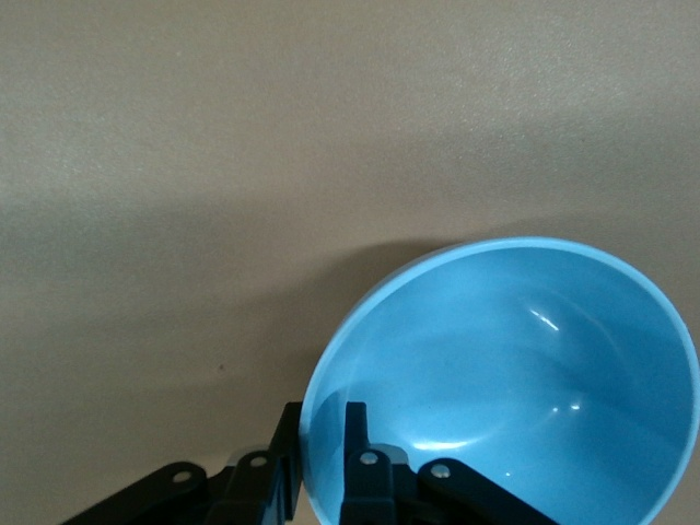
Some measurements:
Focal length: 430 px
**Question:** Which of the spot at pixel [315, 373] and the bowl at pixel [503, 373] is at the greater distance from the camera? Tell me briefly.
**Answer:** The bowl at pixel [503, 373] is the more distant one.

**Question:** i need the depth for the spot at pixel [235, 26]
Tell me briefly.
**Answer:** Looks like 15.2 cm.

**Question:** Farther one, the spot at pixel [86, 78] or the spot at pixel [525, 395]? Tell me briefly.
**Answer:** The spot at pixel [525, 395] is farther.

